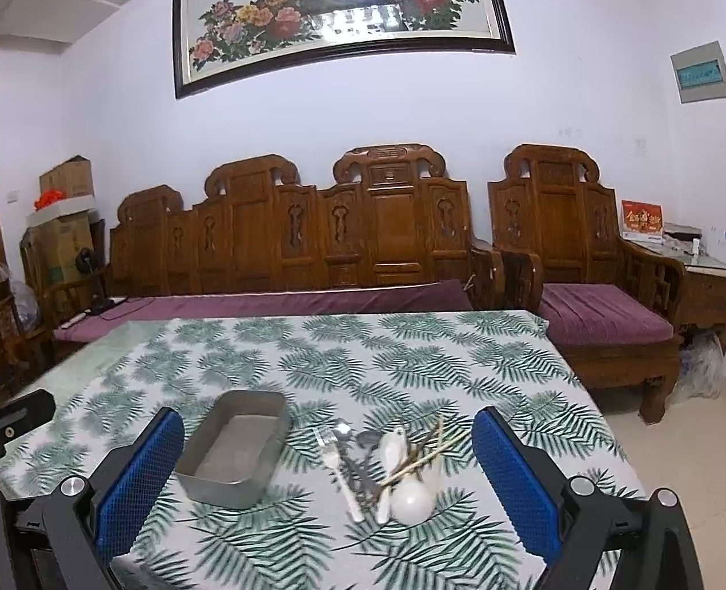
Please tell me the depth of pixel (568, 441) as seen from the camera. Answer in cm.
44.2 centimetres.

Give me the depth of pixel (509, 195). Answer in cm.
149.9 centimetres.

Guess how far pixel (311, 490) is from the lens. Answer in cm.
40.9 centimetres.

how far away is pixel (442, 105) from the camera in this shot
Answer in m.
1.466 metres.

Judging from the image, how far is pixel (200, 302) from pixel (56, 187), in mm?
1430 millimetres.

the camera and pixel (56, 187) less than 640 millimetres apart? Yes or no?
No.

